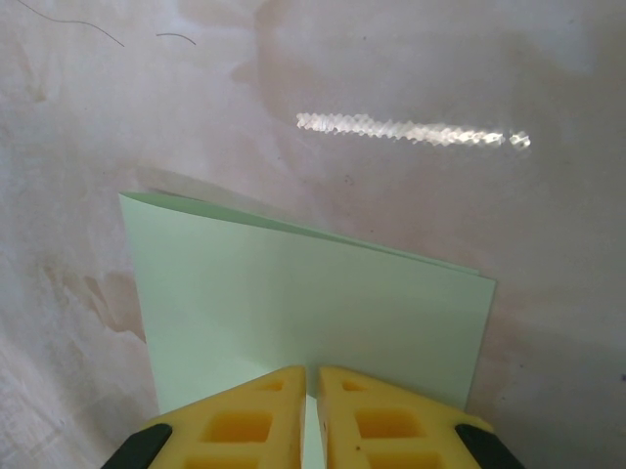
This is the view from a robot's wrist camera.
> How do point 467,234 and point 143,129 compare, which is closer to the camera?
It's point 467,234.
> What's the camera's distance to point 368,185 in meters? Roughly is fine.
It's 0.07 m away.
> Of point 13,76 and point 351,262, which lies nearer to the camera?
It looks like point 351,262 is nearer.
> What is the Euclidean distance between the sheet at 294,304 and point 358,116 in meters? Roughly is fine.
My estimate is 0.04 m.
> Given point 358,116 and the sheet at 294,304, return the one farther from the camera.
The sheet at 294,304.
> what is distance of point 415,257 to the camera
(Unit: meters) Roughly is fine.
I'd estimate 0.07 m.
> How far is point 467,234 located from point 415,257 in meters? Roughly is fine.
They're about 0.01 m apart.
